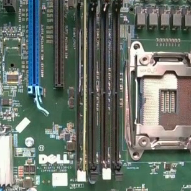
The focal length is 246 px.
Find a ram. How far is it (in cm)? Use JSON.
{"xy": [85, 87], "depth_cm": 20.7}
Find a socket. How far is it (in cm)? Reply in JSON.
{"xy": [167, 99], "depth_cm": 21.4}
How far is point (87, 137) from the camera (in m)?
0.210
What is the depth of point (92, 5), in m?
0.202
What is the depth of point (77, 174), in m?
0.200
